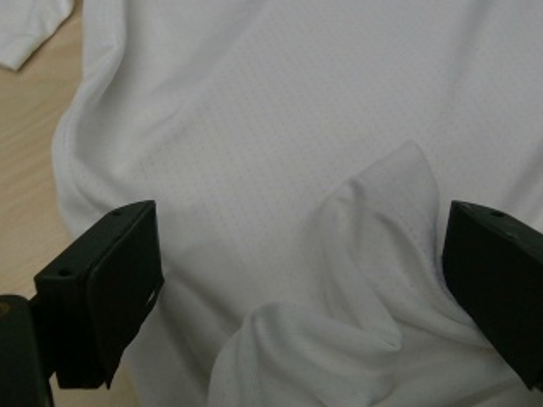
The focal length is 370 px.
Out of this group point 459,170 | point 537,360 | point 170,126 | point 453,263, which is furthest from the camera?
point 170,126

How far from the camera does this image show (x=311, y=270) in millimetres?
96

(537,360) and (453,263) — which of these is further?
(453,263)

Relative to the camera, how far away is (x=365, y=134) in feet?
0.420

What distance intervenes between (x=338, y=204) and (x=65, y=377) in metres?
0.072

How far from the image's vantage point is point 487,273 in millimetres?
79

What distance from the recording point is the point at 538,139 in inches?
4.69

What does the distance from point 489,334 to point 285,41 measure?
0.123 meters

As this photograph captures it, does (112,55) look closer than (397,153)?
No

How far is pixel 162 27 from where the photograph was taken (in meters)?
0.160

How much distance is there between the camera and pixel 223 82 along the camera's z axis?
0.143 m

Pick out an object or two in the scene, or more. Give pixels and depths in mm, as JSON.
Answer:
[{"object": "white short-sleeved T-shirt", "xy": [291, 109], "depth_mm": 135}]

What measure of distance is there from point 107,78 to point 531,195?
6.23 inches

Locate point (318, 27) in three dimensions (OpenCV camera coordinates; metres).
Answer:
(0.019, -0.071, 0.149)

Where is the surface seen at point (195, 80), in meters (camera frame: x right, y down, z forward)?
(-0.030, -0.049, 0.145)

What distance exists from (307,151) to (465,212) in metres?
0.057

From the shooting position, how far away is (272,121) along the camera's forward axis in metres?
0.133

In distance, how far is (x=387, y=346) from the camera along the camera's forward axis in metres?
0.082
